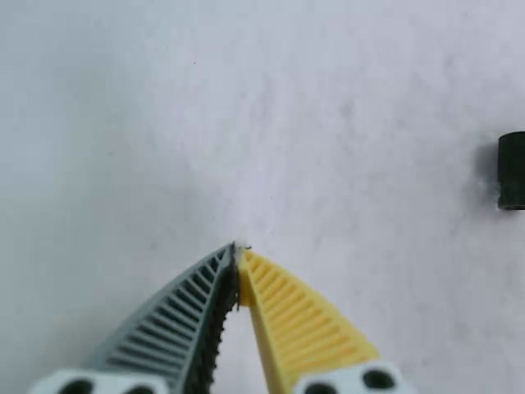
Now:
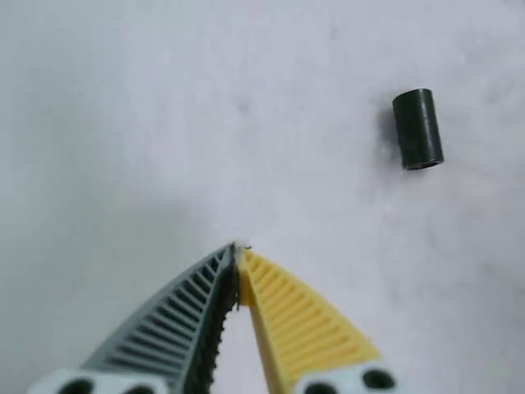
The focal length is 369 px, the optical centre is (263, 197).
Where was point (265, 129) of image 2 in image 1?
[361, 139]
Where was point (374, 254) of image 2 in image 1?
[450, 286]
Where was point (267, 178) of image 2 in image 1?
[355, 188]
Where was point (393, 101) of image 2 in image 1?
[500, 137]
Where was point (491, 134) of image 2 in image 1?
out of view
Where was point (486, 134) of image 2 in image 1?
out of view
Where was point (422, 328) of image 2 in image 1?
[485, 369]
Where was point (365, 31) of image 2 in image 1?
[481, 63]
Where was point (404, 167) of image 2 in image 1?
[500, 205]
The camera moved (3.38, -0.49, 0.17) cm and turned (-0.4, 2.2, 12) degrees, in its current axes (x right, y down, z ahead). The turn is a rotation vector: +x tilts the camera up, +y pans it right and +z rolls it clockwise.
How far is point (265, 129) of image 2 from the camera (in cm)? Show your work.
Same point in image 1: (361, 139)
Lens distortion: small
Corrected for the turn = (361, 139) rotated by (0.4, -2.2, -12) degrees = (332, 119)
Shift in x = 332 - 265 = 67 px
Pixels from centre = 332 - 263 = 69 px
Depth = (focal length * move right - pixels from centre * move ahead) / shift = (369 * 3.38 - 69 * 0.17) / 67 = (1247.22 - 11.73) / 67 = 1235.49 / 67 = 18.4 cm
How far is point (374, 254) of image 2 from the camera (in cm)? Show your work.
Same point in image 1: (450, 286)
Lens distortion: small
Corrected for the turn = (450, 286) rotated by (0.4, -2.2, -12) degrees = (446, 243)
Shift in x = 446 - 374 = 72 px
Pixels from centre = 446 - 263 = 183 px
Depth = (focal length * move right - pixels from centre * move ahead) / shift = (369 * 3.38 - 183 * 0.17) / 72 = (1247.22 - 31.11) / 72 = 1216.11 / 72 = 16.9 cm
